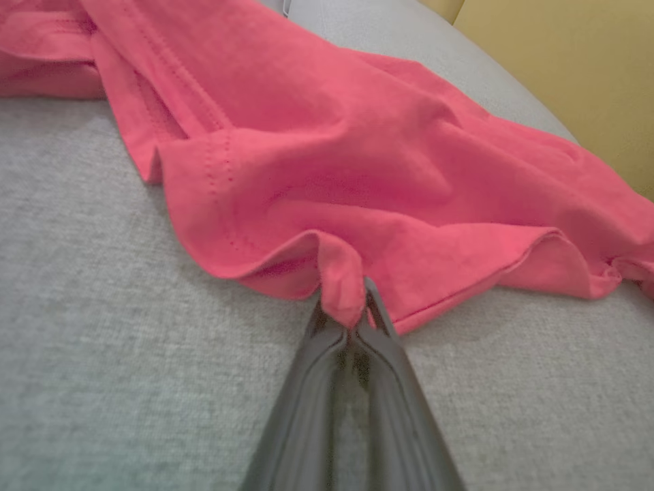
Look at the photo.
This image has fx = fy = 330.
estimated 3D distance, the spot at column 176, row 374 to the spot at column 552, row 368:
0.12 metres
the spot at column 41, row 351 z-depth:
0.07 metres
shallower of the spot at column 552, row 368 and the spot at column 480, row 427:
the spot at column 480, row 427
